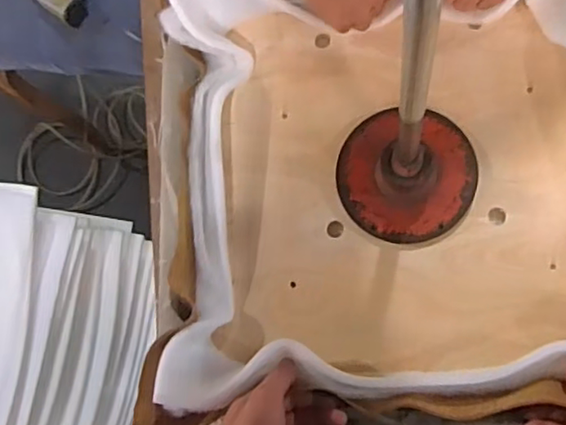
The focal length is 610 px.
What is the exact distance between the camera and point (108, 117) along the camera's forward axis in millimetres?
1942

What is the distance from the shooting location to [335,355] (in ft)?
2.067

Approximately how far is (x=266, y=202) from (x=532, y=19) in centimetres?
35.1

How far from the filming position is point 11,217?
1089 mm

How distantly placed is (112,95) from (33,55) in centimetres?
67.6

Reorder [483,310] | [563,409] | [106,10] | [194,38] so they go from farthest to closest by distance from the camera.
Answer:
[106,10]
[194,38]
[483,310]
[563,409]

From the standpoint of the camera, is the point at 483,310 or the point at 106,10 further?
the point at 106,10

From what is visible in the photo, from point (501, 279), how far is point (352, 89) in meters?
0.262

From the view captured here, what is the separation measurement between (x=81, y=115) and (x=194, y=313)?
1230 mm

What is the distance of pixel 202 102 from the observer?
68.9 cm

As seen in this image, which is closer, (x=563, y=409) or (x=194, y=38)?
(x=563, y=409)

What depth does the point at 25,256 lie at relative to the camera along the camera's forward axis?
1085 millimetres

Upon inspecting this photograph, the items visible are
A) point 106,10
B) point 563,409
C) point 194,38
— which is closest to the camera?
point 563,409

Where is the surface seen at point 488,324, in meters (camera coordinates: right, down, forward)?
(0.206, 0.113, 0.600)

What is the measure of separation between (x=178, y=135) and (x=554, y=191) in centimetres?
40.5

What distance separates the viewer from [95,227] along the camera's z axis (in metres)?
1.301

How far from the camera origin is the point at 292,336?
0.642m

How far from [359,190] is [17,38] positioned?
3.079 ft

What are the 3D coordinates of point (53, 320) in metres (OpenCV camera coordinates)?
(-0.428, 0.203, 1.143)

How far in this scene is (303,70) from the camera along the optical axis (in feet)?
2.297

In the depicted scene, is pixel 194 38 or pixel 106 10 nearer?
pixel 194 38

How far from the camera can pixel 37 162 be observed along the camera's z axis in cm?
201.2

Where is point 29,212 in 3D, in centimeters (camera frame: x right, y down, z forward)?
(-45.0, 0.0, 109.7)
